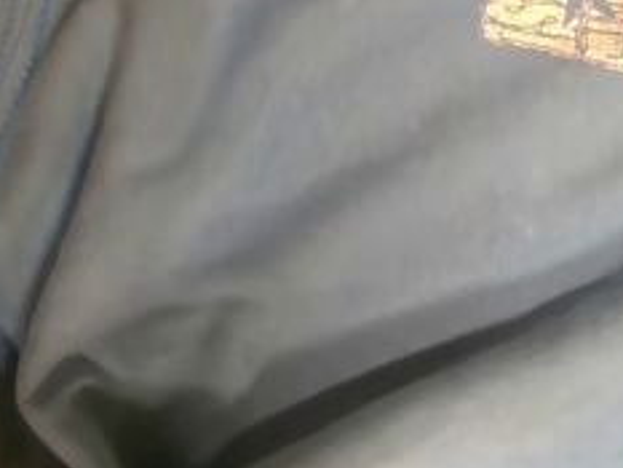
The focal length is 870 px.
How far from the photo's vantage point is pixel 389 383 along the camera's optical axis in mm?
223

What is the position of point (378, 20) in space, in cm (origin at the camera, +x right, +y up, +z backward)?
(1.5, 5.0, -20.0)

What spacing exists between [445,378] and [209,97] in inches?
3.64

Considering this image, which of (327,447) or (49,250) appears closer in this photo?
(49,250)

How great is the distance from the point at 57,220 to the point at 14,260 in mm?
14

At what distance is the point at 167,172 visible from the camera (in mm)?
200

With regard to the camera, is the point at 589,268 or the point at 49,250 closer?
the point at 49,250

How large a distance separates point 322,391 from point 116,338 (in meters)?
0.053

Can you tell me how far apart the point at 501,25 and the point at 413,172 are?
0.041 metres

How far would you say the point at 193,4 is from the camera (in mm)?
192

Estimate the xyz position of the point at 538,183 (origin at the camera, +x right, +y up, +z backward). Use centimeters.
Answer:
(5.6, 1.3, -21.6)

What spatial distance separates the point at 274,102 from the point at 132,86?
0.033m

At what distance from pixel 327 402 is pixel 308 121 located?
7.1 cm

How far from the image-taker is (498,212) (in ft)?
0.708

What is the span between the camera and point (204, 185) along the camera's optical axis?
20.2cm

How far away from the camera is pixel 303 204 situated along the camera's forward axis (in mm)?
208

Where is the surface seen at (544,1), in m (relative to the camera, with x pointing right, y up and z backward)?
(0.055, 0.055, -0.204)

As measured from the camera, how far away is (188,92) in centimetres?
19.7

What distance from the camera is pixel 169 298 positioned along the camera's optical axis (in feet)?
0.681

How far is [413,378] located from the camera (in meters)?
0.224
